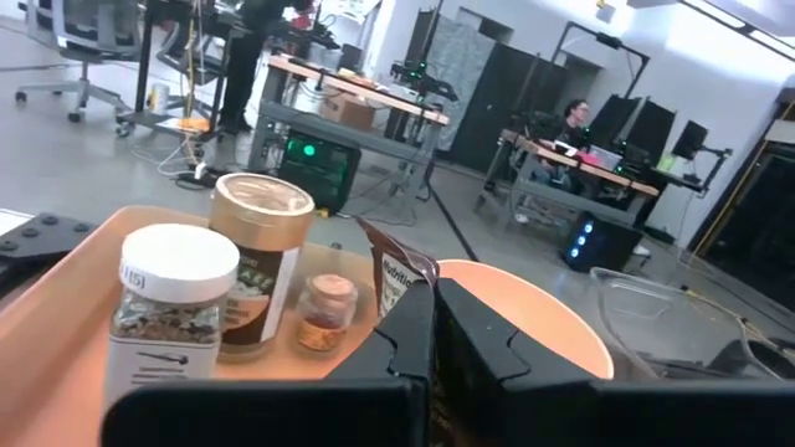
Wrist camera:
If a tool sweeps the white-lidded spice jar at (180, 258) rightward in the camera image, does the white-lidded spice jar at (180, 258) get closer to the brown snack packet at (404, 266)? Answer: yes
If the camera image is displayed rotated a half-turn, which side, right or left, would the white-lidded spice jar at (180, 258) be on relative to the brown snack packet at (404, 266)? Answer: right
If a grayscale depth render shows close things white and distant things black, which would be whiter, the white-lidded spice jar at (180, 258) or the brown snack packet at (404, 266)? Answer: the brown snack packet
If the photo is rotated 180 degrees, on which side of the small jar at (327, 303) does the label at (147, 361) appear, right or left? Answer: right
Would a camera move just long enough to touch the white-lidded spice jar at (180, 258) be too short to touch the brown snack packet at (404, 266)? Answer: no
